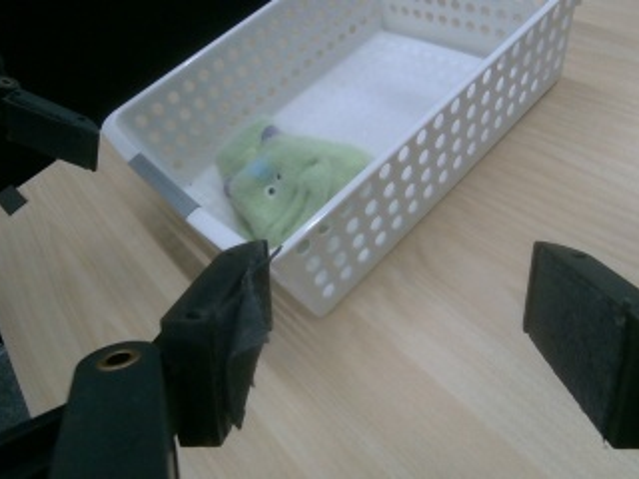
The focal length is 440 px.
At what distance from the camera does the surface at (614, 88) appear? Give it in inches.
The depth of the surface at (614, 88) is 12 in.
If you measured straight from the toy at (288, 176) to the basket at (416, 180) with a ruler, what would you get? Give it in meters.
The direct distance between the toy at (288, 176) and the basket at (416, 180) works out to 0.08 m.
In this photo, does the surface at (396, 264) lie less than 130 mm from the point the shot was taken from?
No
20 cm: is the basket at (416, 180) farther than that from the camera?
Yes
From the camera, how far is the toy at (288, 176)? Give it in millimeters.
From the viewpoint of this photo, the toy at (288, 176) is 278 mm away.
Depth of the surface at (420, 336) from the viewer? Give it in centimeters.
The distance between the lens and the surface at (420, 336) is 24 cm.
